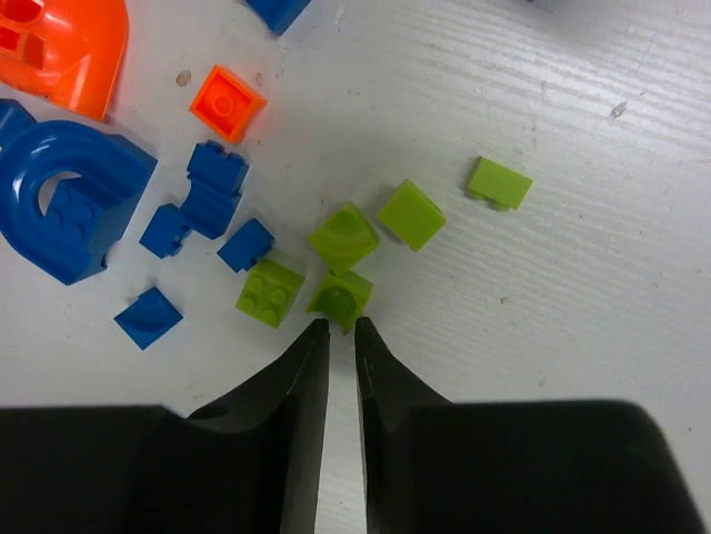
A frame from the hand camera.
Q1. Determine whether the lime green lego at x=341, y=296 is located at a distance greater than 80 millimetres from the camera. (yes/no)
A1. yes

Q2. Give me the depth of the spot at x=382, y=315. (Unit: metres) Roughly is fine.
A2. 0.15 metres

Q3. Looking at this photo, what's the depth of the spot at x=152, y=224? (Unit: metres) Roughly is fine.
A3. 0.15 metres

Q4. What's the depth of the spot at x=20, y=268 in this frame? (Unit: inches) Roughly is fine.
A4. 7 inches

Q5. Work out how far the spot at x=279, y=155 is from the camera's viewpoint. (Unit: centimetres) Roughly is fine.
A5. 14 centimetres

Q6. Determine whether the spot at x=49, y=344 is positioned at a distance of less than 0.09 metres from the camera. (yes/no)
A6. no

